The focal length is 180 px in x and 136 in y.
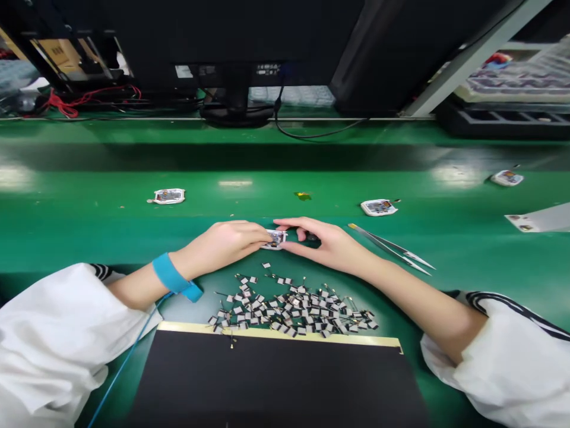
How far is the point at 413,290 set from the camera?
0.734 feet

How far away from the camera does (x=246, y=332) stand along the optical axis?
19.2cm

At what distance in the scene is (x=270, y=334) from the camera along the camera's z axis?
19.8 cm

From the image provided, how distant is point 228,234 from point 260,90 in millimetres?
590

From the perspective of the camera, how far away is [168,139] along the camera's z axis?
1.670ft

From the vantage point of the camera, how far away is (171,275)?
6.55 inches

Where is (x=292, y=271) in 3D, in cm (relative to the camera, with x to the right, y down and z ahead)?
(0.7, 10.0, 25.2)

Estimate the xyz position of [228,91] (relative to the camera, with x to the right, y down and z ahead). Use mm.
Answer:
(-139, -392, 434)

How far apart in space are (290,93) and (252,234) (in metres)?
0.586

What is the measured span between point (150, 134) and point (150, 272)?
587 millimetres

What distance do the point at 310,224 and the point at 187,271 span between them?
0.538ft

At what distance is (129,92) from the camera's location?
380 millimetres

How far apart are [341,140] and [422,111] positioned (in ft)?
0.781

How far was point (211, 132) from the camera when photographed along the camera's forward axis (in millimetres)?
527

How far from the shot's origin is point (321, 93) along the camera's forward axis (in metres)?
0.571

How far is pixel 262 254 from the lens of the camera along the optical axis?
254 millimetres

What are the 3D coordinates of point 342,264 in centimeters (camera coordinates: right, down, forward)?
(6.2, 7.9, 23.8)
